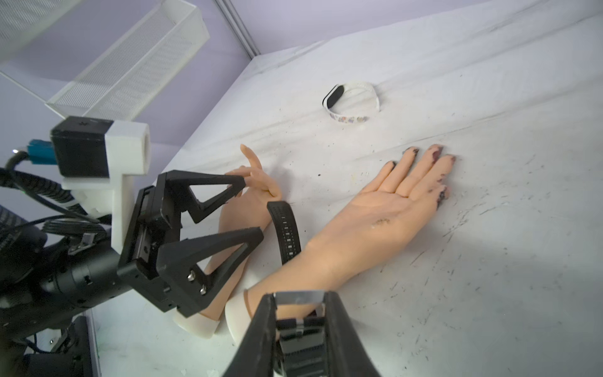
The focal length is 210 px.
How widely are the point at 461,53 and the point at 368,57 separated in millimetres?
148

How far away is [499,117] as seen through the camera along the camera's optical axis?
8.62 inches

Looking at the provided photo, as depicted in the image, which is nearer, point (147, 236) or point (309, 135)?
point (147, 236)

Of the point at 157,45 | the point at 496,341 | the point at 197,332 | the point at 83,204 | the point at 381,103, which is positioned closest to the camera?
the point at 496,341

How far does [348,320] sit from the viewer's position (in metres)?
0.07

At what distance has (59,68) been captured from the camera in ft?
1.39

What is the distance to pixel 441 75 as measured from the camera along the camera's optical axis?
0.28 metres

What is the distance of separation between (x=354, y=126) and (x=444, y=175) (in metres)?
0.14

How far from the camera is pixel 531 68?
0.754 feet

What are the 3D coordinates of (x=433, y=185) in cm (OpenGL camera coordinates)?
(12.7, -0.1, -19.8)

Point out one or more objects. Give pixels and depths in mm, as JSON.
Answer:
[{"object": "black watch", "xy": [286, 232], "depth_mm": 223}]

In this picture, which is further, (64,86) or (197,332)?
(64,86)

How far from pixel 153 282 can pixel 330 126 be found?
289 millimetres

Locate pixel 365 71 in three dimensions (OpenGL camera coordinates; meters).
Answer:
(0.119, 0.187, -0.373)

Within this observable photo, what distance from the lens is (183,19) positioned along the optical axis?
1.456 ft

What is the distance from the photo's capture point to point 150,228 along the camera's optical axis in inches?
7.17

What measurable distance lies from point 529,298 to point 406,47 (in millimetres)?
355

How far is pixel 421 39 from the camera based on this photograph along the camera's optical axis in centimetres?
34.4
